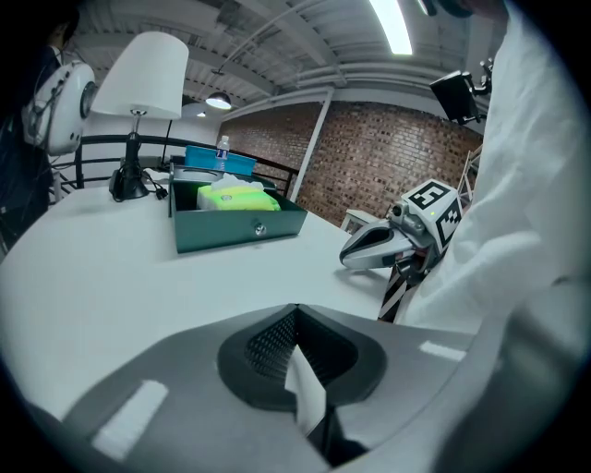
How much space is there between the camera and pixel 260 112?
296.4 cm

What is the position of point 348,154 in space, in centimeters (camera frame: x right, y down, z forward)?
(81.2, -121.1, 184.4)

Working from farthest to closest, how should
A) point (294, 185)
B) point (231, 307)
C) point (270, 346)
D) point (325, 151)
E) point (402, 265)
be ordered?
point (294, 185), point (325, 151), point (402, 265), point (231, 307), point (270, 346)

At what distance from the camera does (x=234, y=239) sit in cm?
20.1

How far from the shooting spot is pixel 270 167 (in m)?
2.767

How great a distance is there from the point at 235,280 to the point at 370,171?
212.4 cm

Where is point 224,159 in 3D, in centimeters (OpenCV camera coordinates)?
(-35.7, -38.9, 61.7)

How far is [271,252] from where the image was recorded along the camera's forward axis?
0.220 meters

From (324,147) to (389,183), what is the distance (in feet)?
3.938

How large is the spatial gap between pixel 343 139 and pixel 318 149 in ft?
1.516

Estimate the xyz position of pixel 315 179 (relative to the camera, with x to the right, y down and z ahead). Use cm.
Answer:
(35.8, -95.6, 228.4)

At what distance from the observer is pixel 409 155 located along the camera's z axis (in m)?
1.317

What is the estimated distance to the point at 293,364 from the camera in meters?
0.084

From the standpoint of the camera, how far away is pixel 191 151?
55.7cm

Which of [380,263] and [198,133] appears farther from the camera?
[198,133]

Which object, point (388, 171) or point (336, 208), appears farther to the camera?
point (336, 208)

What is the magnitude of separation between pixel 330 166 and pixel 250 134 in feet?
9.196

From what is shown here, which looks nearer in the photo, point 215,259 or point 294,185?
point 215,259

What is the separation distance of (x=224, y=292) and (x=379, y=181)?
2.087 meters

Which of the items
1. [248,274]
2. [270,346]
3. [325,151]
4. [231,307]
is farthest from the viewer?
[325,151]

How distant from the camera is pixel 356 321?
0.228 feet

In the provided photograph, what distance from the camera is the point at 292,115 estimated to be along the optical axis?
2358mm

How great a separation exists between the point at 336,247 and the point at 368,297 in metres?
0.158
